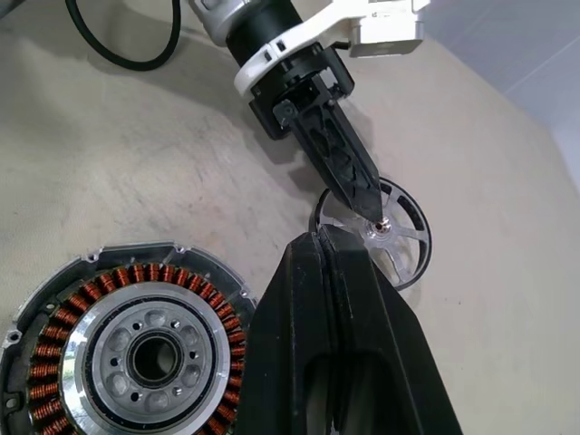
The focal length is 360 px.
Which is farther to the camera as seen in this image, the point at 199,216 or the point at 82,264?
the point at 199,216

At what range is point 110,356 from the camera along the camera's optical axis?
13.4 cm

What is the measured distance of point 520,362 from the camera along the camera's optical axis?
0.280 metres

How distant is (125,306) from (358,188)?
0.483 feet

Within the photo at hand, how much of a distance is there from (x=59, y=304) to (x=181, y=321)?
4.8 centimetres

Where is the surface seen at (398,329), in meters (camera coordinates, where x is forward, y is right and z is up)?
(0.062, 0.020, -0.020)

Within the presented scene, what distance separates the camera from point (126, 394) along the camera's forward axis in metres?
0.131

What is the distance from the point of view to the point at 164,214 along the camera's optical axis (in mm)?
194

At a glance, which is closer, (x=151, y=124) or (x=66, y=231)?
(x=66, y=231)

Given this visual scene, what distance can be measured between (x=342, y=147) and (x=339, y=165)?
1.1 centimetres

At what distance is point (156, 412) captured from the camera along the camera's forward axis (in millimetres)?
134

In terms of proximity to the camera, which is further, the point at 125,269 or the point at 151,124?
the point at 151,124

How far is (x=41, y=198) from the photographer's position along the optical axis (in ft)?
0.545

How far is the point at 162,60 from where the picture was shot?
242 mm

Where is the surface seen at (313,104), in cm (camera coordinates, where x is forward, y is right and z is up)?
(21.9, 1.7, 6.9)

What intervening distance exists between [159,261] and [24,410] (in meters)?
0.071

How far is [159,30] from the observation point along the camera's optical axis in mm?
259
